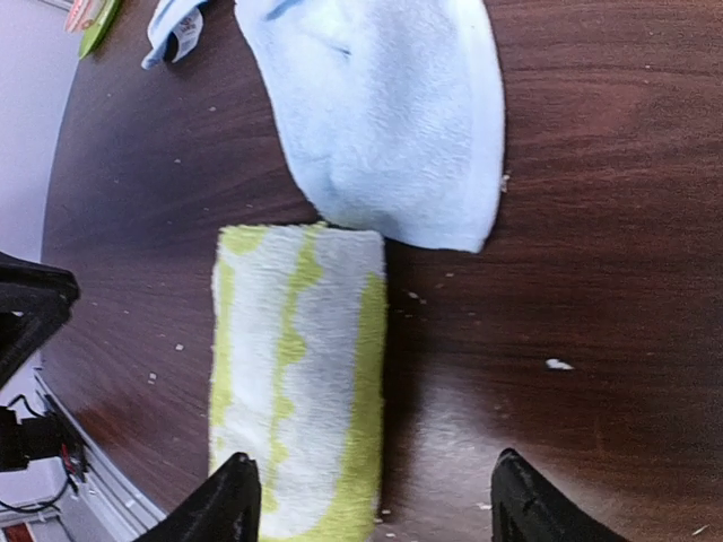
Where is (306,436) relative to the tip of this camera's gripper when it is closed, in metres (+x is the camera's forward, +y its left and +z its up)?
(0.029, 0.022, -0.003)

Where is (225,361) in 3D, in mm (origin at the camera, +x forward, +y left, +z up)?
(128, 51, -33)

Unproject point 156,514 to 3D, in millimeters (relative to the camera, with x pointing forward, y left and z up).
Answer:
(260, 190, -221)

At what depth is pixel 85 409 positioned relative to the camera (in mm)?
350

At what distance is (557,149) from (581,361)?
0.076 metres

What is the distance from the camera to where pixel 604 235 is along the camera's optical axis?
11.4cm

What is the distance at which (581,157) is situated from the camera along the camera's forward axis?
118mm

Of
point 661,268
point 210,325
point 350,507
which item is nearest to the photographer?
point 661,268

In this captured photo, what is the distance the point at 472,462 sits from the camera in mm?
133

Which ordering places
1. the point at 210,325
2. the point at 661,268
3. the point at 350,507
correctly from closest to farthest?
the point at 661,268, the point at 350,507, the point at 210,325

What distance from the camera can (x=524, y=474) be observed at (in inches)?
2.92

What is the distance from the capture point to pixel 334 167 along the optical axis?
0.477 feet

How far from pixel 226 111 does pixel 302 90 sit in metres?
0.071

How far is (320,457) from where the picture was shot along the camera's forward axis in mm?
121

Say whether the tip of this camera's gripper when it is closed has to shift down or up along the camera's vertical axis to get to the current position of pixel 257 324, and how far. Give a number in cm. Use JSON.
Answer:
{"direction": "up", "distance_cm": 3.7}

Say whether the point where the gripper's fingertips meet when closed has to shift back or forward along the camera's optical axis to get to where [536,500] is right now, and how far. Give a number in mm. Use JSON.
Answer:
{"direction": "back", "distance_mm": 28}

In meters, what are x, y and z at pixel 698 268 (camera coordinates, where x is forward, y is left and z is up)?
(0.095, -0.111, 0.000)

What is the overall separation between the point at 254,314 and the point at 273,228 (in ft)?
0.092

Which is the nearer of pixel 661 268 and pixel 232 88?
pixel 661 268

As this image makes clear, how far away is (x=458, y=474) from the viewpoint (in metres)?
0.135

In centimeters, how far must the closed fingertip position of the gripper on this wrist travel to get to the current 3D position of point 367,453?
3.9

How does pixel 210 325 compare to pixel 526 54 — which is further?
pixel 210 325

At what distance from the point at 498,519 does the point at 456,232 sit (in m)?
0.096

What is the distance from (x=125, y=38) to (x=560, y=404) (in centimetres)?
56.2

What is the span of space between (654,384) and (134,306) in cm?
33.3

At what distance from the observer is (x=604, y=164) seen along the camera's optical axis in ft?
0.373

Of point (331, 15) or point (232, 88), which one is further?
point (232, 88)
